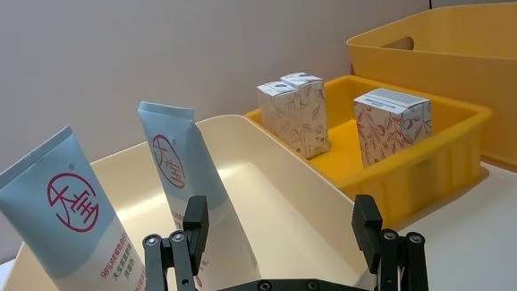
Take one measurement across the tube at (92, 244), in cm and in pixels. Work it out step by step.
True span ≈ 5.6 cm
Edges: (49, 276), (122, 224)
Span in the image = √((122 − 49)² + (276 − 224)²) = 90 px
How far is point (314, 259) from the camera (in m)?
0.312
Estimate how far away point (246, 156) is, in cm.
48.6
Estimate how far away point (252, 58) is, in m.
0.487
